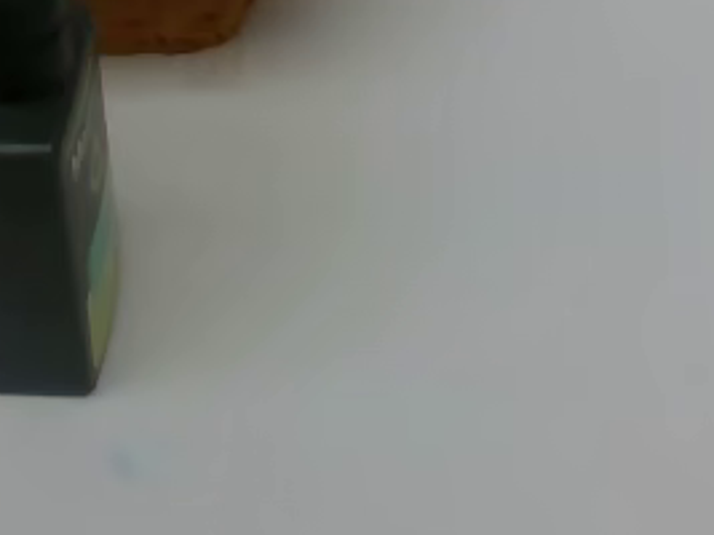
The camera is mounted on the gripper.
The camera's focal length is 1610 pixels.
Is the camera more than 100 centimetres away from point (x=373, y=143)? no
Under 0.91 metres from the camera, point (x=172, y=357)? yes
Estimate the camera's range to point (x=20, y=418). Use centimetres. 45.4 centimetres
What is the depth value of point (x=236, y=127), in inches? 21.1 inches
